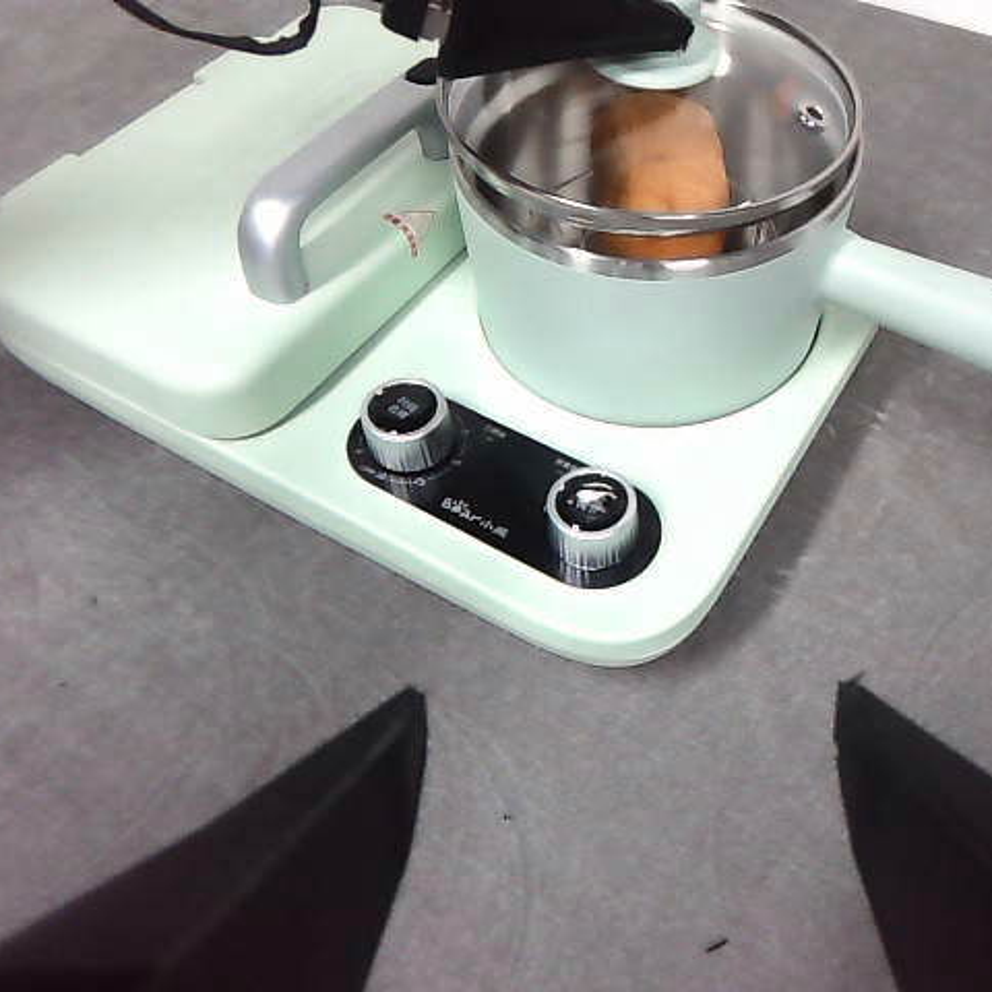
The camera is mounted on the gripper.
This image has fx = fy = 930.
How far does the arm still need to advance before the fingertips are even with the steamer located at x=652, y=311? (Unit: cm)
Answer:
22.5 cm
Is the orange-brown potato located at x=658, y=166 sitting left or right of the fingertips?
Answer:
right
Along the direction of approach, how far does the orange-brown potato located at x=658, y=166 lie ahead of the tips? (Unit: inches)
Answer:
10.5 in
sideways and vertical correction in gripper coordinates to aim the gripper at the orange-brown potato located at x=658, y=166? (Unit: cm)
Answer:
right by 1.2 cm, up by 6.0 cm
